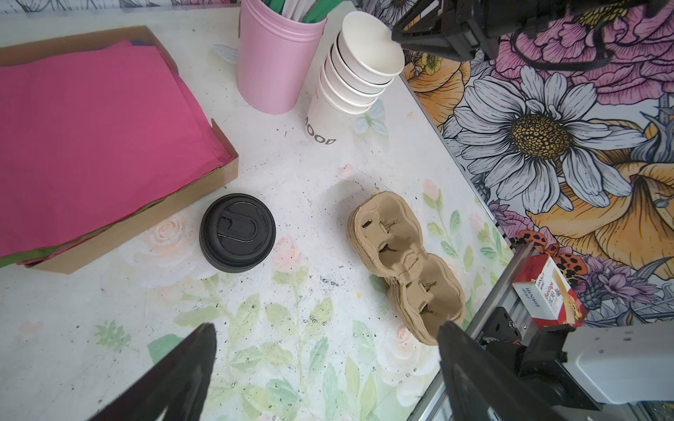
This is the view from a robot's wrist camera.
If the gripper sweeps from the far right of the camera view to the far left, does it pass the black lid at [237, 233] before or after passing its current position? after
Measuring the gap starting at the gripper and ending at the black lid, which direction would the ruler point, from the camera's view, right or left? left
